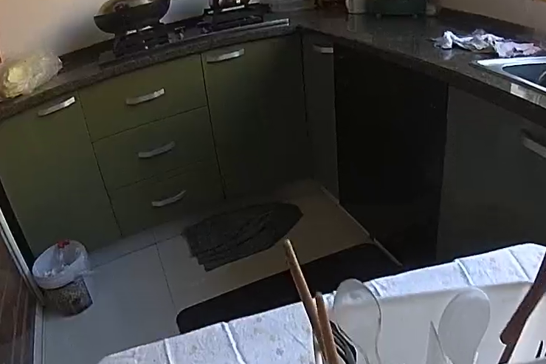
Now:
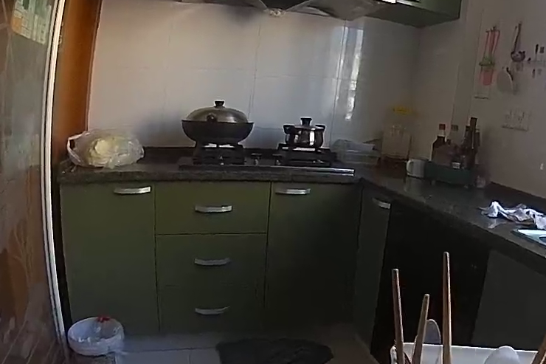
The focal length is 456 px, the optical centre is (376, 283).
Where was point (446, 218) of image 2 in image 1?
[395, 56]
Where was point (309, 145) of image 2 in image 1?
[236, 4]
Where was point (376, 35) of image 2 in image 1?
out of view
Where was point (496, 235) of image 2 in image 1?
[453, 71]
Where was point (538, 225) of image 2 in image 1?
[499, 53]
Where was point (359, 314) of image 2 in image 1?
[322, 166]
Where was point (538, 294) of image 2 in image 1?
[510, 128]
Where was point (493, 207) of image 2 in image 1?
[447, 37]
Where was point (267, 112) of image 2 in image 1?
out of view
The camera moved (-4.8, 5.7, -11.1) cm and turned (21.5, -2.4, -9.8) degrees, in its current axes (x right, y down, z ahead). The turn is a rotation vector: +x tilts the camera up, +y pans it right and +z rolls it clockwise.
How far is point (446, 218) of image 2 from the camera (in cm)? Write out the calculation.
Same point in image 1: (395, 56)
Lens distortion: too large to triangulate
Depth ≈ 133.7 cm
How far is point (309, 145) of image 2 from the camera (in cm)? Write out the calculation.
Same point in image 1: (236, 4)
Lens distortion: too large to triangulate
Depth ≈ 201.3 cm
